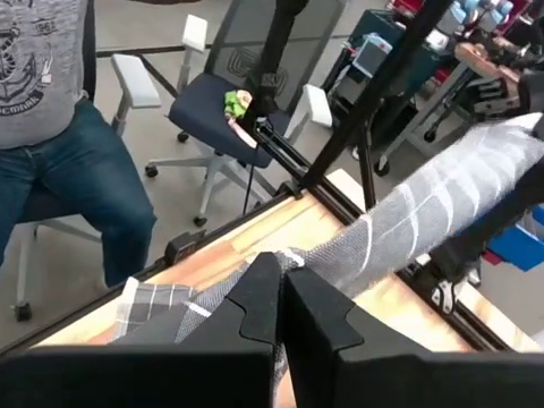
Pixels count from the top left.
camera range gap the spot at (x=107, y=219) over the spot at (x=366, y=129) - 0.2 m
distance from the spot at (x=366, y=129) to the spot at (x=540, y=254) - 1.7 m
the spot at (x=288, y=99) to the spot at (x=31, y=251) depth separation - 0.5 m
